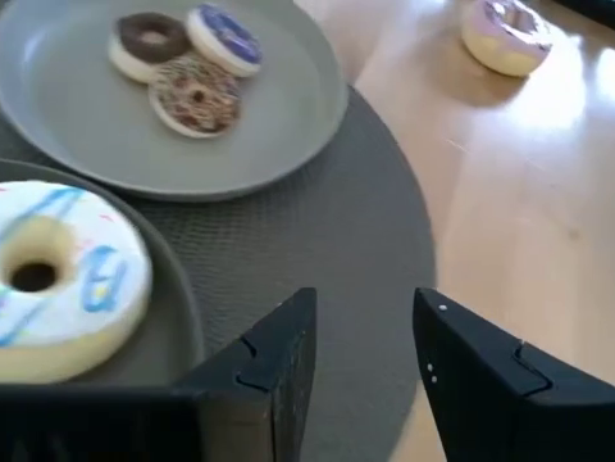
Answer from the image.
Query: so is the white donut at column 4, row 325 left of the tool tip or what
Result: Yes
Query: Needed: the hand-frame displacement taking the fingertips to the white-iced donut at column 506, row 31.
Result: Right 0.143 m, up 0.098 m and forward 0.276 m
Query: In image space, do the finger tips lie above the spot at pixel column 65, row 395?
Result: Yes
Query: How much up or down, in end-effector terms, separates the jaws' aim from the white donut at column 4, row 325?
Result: Down 0.021 m
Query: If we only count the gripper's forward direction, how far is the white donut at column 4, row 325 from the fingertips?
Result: 0.024 m
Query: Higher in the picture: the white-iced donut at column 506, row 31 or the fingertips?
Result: The white-iced donut at column 506, row 31
